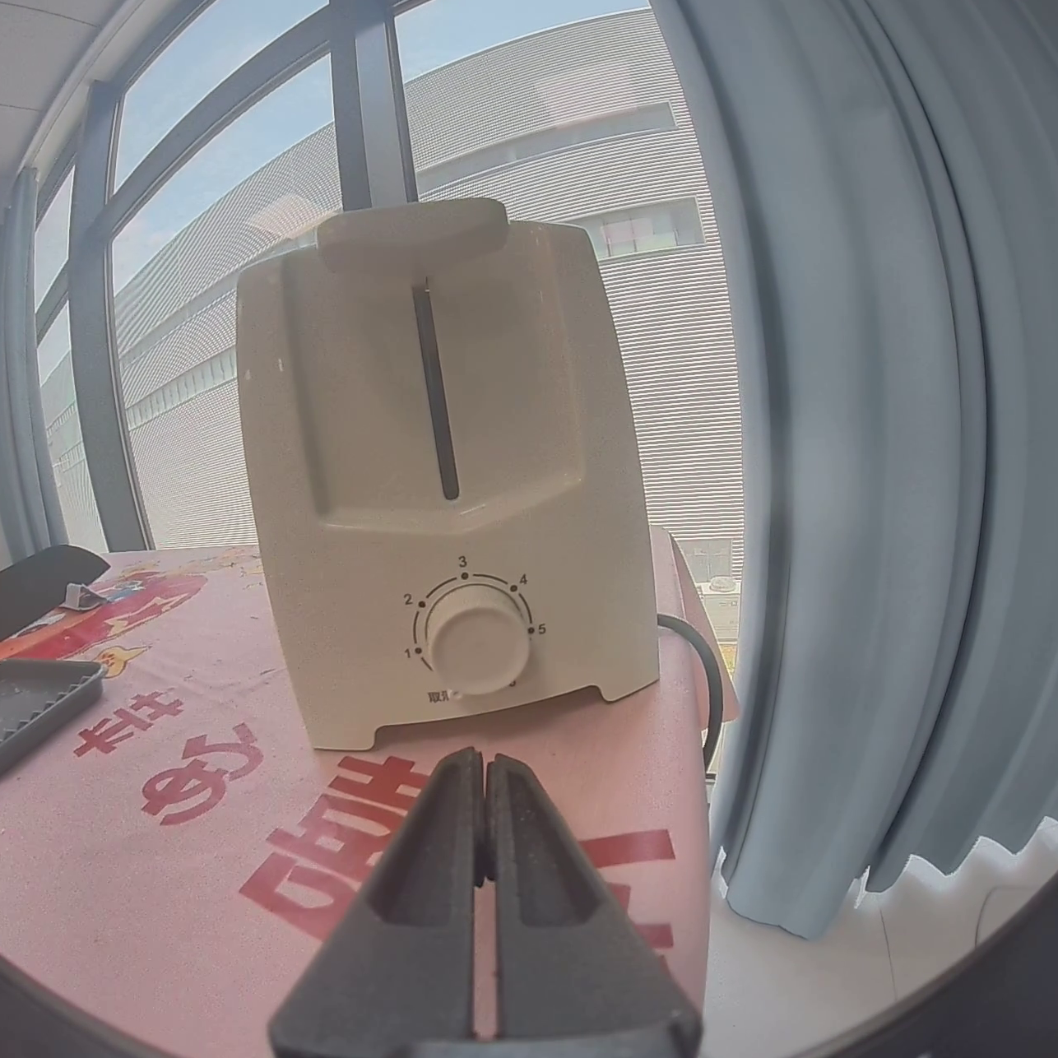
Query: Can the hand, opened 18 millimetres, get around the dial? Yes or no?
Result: no
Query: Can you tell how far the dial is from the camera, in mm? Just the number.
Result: 116
